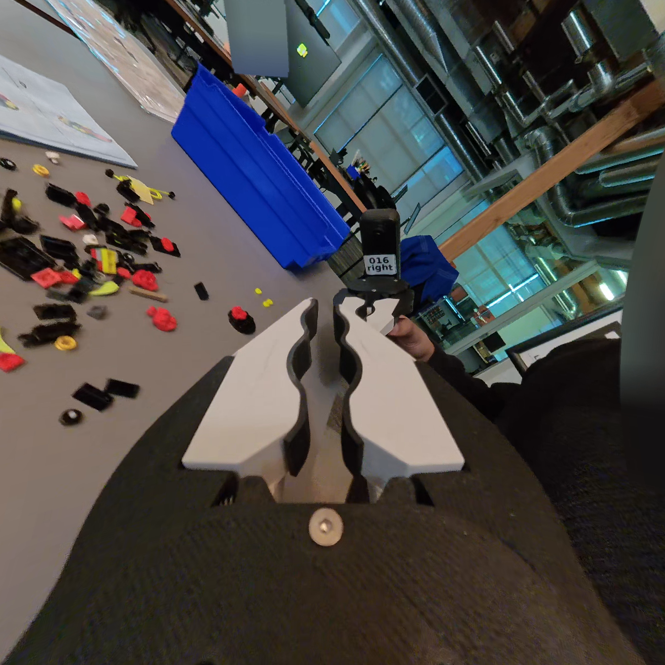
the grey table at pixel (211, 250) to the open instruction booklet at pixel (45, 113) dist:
167 mm
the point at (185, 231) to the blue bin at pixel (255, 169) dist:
170 mm
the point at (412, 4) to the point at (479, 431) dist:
6008 mm
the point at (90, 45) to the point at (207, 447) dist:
625 mm
